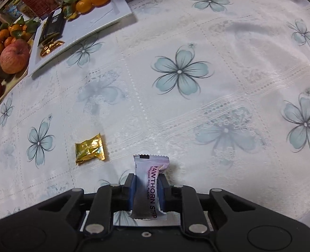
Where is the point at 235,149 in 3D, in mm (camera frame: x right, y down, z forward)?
(89, 24, 179)

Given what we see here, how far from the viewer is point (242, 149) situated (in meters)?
0.176

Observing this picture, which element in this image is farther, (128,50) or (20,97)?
(20,97)

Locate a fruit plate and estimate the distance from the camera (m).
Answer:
[14, 79], 0.334 m

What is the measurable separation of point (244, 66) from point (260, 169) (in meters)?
0.132

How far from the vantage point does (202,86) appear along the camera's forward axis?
0.208 m

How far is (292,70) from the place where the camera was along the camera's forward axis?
182 mm

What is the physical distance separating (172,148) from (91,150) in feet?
0.322

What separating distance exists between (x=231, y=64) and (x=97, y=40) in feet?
0.757

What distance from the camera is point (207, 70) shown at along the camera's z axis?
21.4 cm

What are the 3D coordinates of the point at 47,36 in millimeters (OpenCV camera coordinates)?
(-239, -209, 308)

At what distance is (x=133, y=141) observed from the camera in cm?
20.9

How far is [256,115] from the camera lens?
182 mm

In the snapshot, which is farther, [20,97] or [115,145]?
[20,97]

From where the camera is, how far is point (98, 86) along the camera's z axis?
248mm

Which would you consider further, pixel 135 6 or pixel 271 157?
pixel 135 6

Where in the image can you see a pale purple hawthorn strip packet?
[149,169]

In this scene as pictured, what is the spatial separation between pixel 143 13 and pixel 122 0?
0.058m

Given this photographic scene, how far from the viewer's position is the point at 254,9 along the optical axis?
0.748ft
